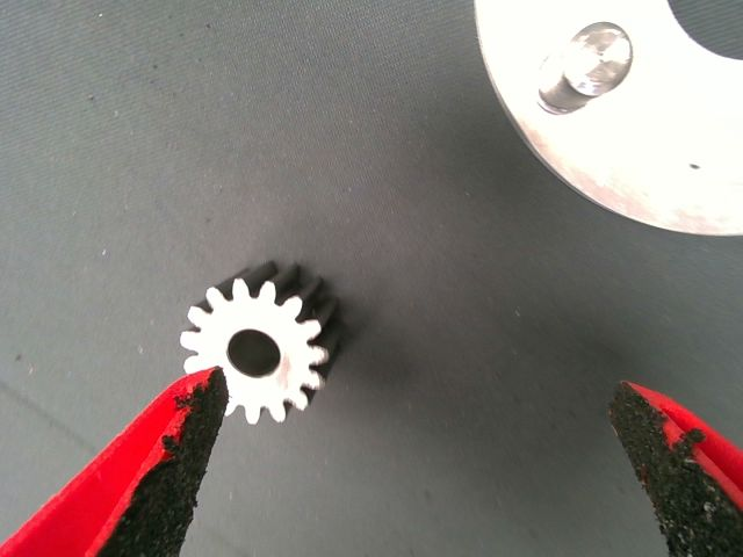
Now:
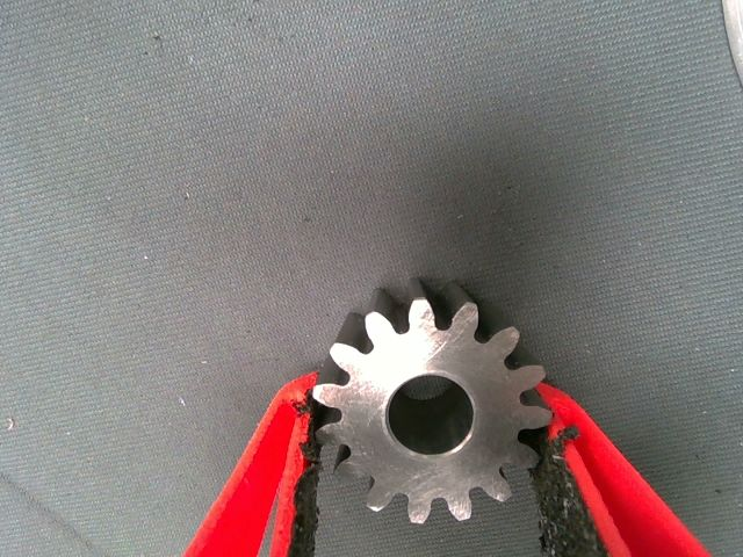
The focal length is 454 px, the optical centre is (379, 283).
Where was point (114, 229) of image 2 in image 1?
[84, 228]
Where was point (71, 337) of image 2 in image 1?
[65, 305]
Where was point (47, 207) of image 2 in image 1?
[37, 215]
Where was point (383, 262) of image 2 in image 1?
[269, 242]
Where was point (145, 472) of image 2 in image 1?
[126, 398]
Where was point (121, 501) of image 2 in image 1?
[112, 419]
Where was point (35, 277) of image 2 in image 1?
[36, 265]
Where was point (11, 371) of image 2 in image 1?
[28, 331]
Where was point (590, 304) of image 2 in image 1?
[419, 266]
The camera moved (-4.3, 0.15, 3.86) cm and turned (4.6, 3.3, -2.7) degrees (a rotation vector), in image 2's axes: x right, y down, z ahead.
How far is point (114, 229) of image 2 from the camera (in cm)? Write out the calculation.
Match in image 1: (84, 228)
Lens distortion: small
Corrected for the turn = (84, 228) rotated by (-4.6, -3.3, 2.7) degrees = (50, 248)
Parallax in x = 50 - 114 = -64 px
Pixels from centre = 50 - 379 = -329 px
Depth = (focal length * move right - pixels from centre * move ahead) / parallax = (454 * (-4.3) - (-329) * 3.86) / (-64) = (-1952.2 - (-1269.94)) / (-64) = -682.26 / (-64) = 10.7 cm
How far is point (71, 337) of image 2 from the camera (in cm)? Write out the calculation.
Match in image 1: (65, 305)
Lens distortion: small
Corrected for the turn = (65, 305) rotated by (-4.6, -3.3, 2.7) degrees = (21, 327)
Parallax in x = 21 - 71 = -50 px
Pixels from centre = 21 - 379 = -358 px
Depth = (focal length * move right - pixels from centre * move ahead) / parallax = (454 * (-4.3) - (-358) * 3.86) / (-50) = (-1952.2 - (-1381.88)) / (-50) = -570.32 / (-50) = 11.4 cm
